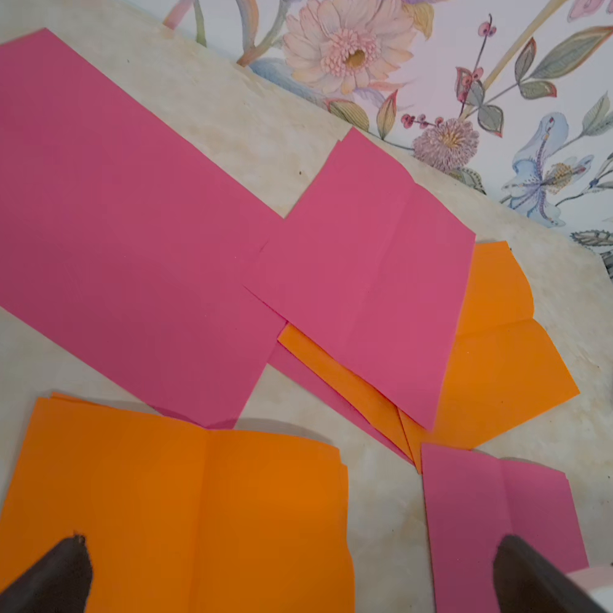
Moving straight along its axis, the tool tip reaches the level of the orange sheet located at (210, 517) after 11.3 centimetres.
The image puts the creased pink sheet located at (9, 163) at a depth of 28.5 centimetres.
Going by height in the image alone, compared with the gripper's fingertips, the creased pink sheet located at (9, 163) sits higher.
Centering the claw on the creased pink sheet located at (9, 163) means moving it 19.6 centimetres left and 5.4 centimetres up.
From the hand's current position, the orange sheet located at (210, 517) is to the left.
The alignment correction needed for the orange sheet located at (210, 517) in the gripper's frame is 5.0 centimetres left and 12.1 centimetres down.
